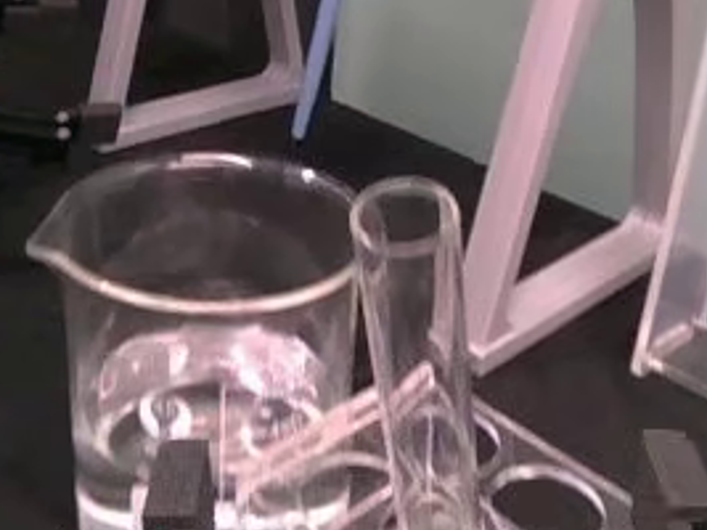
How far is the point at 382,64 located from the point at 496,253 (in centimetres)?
66.9

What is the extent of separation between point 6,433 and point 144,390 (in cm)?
13.7

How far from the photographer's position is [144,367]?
277 mm

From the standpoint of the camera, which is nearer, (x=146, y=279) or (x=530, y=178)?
(x=146, y=279)

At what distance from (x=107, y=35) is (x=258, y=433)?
1.224 ft

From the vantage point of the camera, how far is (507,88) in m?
0.97

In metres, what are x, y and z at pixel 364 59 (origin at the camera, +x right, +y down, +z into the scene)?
(0.011, -0.217, 1.086)

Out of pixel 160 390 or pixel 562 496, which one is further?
pixel 562 496

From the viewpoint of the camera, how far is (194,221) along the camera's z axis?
1.138 ft

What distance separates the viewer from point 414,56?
103.9 centimetres

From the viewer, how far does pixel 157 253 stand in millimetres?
347

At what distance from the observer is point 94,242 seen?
1.044ft

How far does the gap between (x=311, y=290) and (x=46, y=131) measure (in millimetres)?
191

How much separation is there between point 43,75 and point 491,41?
1.437 feet

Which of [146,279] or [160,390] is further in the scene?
[146,279]

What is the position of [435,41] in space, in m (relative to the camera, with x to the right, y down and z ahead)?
(0.081, -0.221, 1.012)

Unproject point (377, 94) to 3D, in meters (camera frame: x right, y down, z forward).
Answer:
(0.025, -0.181, 1.091)

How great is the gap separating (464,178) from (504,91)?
38.7 cm

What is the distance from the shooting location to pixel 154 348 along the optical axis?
272mm

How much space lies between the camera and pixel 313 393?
292 millimetres

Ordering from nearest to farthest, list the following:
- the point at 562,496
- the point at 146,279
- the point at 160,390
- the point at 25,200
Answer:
the point at 160,390, the point at 146,279, the point at 562,496, the point at 25,200

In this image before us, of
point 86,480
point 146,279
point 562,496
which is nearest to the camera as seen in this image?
point 86,480

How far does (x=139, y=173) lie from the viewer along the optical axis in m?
0.33
